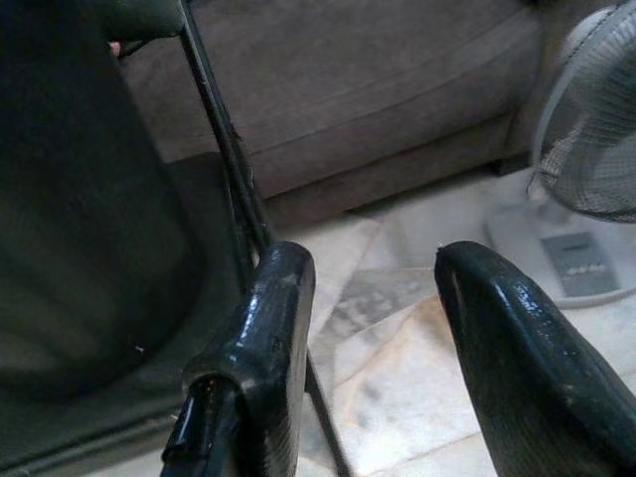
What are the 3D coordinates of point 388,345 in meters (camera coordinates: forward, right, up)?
(0.761, 0.131, -0.218)

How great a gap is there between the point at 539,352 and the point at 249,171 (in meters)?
0.428

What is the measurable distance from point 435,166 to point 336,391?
0.494 meters

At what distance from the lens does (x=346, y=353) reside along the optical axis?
30.04 inches

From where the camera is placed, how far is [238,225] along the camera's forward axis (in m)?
0.456

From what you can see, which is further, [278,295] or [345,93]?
[345,93]

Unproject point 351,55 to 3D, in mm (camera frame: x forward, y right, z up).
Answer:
(635, 51, 281)

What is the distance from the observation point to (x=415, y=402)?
0.690m

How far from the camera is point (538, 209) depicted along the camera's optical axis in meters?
0.854

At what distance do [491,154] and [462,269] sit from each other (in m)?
0.871

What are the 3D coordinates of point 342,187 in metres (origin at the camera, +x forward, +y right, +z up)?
(0.805, 0.046, 0.089)

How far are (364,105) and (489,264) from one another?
606mm

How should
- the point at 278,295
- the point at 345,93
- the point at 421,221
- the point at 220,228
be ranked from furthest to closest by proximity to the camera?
1. the point at 421,221
2. the point at 345,93
3. the point at 220,228
4. the point at 278,295

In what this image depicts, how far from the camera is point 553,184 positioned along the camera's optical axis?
1.940 ft

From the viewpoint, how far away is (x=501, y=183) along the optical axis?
95.8 centimetres

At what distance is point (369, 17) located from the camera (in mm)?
684

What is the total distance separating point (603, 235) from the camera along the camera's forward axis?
79.8 centimetres

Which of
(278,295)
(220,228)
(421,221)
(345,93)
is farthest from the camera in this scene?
(421,221)

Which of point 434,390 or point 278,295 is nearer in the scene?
point 278,295

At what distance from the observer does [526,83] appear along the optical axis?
712 mm

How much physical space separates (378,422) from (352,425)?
0.146 feet

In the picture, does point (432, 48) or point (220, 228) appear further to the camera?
point (432, 48)

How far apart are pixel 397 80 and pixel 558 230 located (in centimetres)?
47.6
